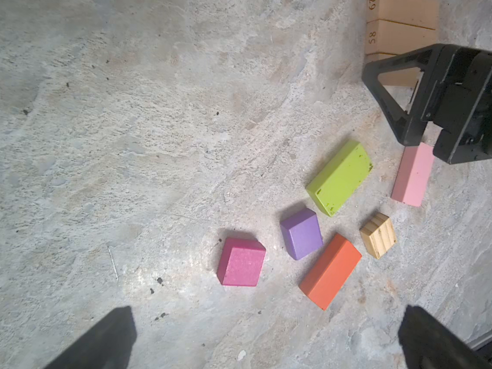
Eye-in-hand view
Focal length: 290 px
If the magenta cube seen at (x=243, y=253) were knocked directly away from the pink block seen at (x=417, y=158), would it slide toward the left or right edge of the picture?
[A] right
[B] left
[B] left
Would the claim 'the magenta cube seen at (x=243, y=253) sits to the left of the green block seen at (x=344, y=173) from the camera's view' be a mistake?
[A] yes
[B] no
[B] no
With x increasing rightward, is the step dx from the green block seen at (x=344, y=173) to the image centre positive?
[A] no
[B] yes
[A] no
